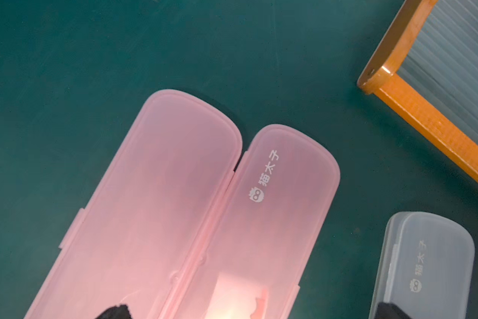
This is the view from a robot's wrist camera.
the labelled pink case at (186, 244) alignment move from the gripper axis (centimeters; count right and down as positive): (-4.7, 3.8)
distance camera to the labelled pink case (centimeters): 17.8
